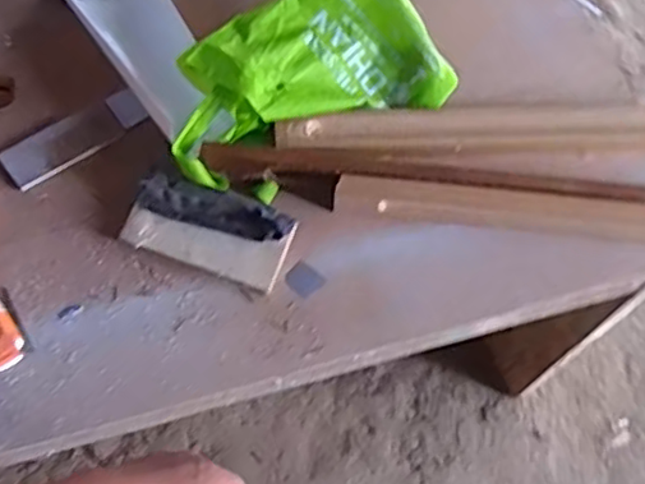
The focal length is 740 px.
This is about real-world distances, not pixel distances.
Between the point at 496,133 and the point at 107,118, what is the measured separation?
55.8 centimetres

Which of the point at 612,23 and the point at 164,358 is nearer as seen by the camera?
the point at 164,358

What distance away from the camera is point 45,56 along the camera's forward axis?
1.088 metres

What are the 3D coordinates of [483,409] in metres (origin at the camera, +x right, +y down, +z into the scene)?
(0.337, 0.353, 1.574)

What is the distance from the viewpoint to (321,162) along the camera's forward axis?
0.988 meters

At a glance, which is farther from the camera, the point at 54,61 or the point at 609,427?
the point at 609,427

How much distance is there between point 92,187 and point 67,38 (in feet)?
0.859

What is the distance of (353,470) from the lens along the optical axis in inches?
58.95

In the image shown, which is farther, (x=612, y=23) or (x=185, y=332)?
(x=612, y=23)

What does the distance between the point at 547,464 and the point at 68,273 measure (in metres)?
1.074

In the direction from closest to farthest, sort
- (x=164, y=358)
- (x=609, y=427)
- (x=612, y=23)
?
(x=164, y=358)
(x=609, y=427)
(x=612, y=23)

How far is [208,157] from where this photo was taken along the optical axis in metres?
0.994

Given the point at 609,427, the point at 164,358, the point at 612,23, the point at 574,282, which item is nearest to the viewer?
the point at 164,358

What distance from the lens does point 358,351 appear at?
0.936m

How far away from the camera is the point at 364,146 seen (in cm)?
104.6

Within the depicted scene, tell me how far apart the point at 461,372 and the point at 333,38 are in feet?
2.755

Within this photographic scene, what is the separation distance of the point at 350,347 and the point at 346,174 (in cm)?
22.6

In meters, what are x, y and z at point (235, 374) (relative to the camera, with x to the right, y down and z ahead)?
(-0.108, 0.164, 0.909)

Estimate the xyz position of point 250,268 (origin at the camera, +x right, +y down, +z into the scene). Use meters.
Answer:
(-0.093, 0.035, 0.953)

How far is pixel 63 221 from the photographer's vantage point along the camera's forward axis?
97.5 cm

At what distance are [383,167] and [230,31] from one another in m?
0.287

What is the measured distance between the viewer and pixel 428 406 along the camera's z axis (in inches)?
62.04

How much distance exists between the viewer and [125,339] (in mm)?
907
